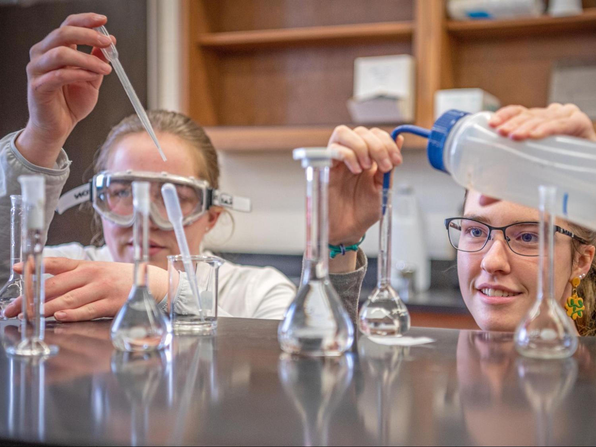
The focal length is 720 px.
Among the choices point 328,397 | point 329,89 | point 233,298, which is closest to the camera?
point 328,397

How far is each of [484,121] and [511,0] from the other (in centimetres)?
196

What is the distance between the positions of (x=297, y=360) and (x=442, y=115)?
32cm

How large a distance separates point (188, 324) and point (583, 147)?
18.7 inches

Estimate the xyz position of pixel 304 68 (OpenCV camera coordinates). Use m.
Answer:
(0.03, -0.67, 3.12)

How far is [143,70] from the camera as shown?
3.19 metres

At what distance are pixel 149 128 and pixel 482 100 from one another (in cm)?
174

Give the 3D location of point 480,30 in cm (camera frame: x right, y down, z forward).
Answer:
(68, -72, 266)

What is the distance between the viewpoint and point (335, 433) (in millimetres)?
444

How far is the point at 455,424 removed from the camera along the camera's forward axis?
1.51 ft

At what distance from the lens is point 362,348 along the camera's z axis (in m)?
0.72

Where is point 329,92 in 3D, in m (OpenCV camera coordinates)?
(0.13, -0.56, 3.09)

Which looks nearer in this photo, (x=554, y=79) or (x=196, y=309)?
(x=196, y=309)

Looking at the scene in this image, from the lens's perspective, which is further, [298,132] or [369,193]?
[298,132]

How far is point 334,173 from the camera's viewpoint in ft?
3.19

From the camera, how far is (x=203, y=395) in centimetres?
53

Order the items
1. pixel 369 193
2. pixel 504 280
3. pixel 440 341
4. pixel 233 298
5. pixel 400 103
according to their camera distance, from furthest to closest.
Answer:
pixel 400 103 → pixel 233 298 → pixel 504 280 → pixel 369 193 → pixel 440 341

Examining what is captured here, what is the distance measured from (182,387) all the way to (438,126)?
0.39m

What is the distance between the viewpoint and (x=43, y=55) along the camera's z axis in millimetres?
978

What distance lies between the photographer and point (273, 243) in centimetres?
325

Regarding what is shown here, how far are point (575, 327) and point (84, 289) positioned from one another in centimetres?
84

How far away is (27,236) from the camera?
2.19ft

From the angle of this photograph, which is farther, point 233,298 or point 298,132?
point 298,132
